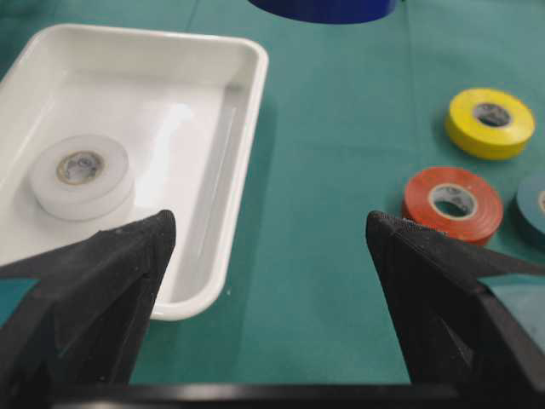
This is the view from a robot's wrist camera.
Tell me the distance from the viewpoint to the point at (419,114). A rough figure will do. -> By my estimate, the point at (419,114) is 510 millimetres from the camera.
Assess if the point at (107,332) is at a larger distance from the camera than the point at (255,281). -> no
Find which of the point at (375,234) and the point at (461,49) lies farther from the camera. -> Between the point at (375,234) and the point at (461,49), the greater distance from the camera belongs to the point at (461,49).
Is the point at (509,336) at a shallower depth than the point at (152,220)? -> yes
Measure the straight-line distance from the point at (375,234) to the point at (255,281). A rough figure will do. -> The straight-line distance between the point at (375,234) and the point at (255,281) is 244 millimetres.
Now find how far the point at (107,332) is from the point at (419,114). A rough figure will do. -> The point at (107,332) lies at a distance from the point at (419,114) of about 436 millimetres.
